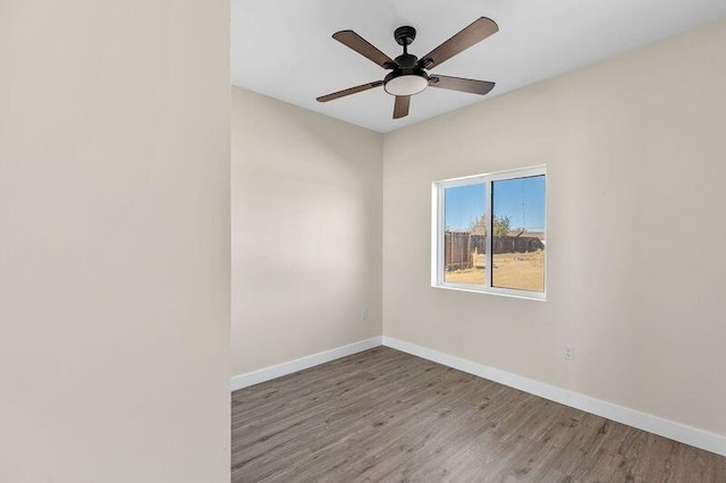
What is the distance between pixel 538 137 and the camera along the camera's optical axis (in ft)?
9.73

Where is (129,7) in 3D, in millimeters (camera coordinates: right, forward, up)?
(-469, 692, 472)

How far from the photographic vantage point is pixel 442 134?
12.1 feet

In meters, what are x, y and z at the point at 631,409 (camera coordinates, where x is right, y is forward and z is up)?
(1.91, 2.45, -1.20)

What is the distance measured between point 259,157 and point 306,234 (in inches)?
35.2

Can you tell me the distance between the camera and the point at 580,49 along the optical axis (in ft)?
8.02

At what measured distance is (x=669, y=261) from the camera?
2.31 metres

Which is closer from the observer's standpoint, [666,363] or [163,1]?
[163,1]

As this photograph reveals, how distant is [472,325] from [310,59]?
9.20ft

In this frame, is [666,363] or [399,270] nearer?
[666,363]

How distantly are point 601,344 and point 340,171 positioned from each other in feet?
9.48

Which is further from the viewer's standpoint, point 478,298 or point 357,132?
point 357,132

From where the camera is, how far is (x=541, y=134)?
2943 mm

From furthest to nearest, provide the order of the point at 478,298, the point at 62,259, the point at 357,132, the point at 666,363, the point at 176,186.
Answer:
the point at 357,132 → the point at 478,298 → the point at 666,363 → the point at 176,186 → the point at 62,259

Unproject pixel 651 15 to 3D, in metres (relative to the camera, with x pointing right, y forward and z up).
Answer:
(1.75, 2.08, 1.37)

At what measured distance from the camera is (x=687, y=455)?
212 centimetres

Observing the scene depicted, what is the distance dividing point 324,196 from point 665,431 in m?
3.34

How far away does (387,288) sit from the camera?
4.29 m

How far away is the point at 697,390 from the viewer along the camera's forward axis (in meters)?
2.21

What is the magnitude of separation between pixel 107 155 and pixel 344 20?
198 cm

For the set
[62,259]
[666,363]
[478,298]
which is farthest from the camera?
[478,298]

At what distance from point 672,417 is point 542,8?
9.06 ft

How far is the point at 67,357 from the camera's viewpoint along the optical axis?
0.64 m
